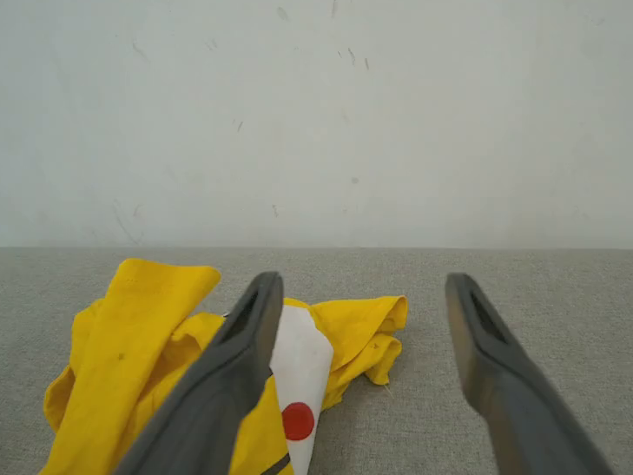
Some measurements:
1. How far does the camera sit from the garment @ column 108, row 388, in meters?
0.214
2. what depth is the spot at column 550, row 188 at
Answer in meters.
0.535
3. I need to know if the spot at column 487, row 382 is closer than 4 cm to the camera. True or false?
False
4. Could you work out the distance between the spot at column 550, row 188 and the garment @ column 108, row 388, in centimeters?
53.5
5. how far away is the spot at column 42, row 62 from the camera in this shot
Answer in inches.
24.0
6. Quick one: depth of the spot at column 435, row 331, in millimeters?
341
